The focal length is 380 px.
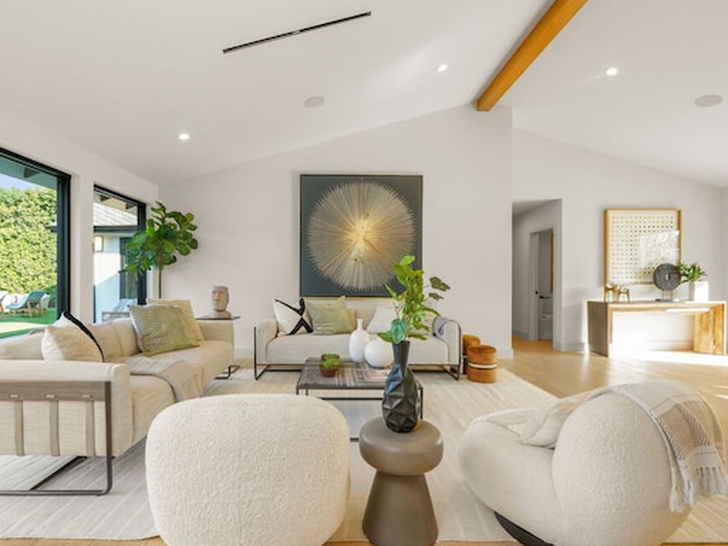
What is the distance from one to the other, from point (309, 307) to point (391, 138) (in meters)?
2.59

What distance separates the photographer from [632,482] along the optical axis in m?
1.26

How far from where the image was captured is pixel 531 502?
4.69ft

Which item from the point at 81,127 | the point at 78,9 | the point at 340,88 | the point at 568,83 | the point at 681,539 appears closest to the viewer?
the point at 681,539

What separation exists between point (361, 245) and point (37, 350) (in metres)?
3.63

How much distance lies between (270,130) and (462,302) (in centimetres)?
327

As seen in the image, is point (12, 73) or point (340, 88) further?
point (340, 88)

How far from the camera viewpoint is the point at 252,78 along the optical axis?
10.9 feet

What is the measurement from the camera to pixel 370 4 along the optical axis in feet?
9.48

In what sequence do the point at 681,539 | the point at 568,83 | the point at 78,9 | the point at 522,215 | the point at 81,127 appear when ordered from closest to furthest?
the point at 681,539 < the point at 78,9 < the point at 81,127 < the point at 568,83 < the point at 522,215

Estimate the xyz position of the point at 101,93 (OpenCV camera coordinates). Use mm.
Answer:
(-2018, -1377, 2875)

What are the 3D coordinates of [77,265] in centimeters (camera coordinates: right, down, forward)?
(-271, -7, 348)

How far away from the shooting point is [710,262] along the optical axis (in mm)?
6216

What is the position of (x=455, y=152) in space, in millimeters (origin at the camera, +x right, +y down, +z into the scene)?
(1233, -1627, 5344)

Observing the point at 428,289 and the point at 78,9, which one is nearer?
the point at 78,9

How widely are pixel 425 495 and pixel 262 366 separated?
3.26m

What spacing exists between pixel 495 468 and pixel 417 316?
69 cm

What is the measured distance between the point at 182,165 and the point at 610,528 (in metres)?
5.05

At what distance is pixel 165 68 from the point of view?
2848 millimetres

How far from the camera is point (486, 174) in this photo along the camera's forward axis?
5.35m

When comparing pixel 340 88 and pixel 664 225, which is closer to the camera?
pixel 340 88

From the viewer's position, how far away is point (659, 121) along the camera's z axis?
16.5 feet

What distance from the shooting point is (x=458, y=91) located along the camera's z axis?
496 cm
